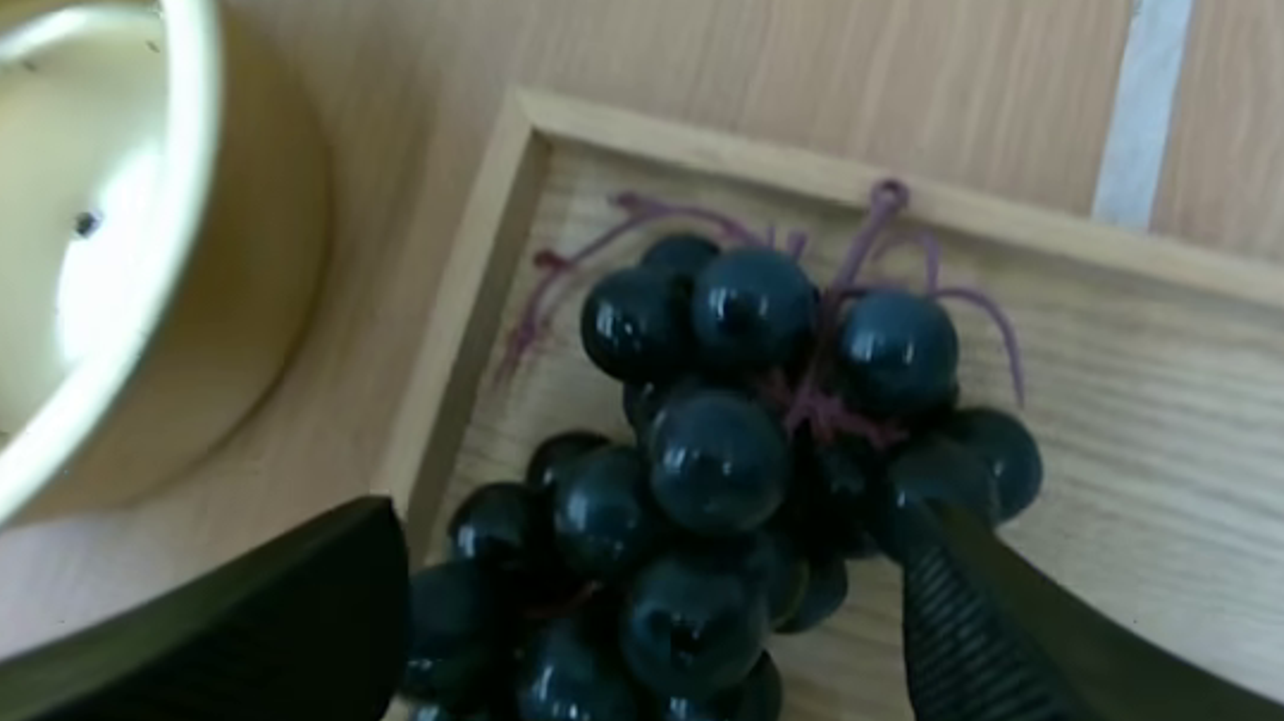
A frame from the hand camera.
Q1. Is the grape small enough across to fit a 4 centimeters opening?
A1. yes

Q2. Taking depth into account, what's the distance between the pot @ (108, 185) and the grape @ (707, 516) (centimeters)?
A2. 18.9

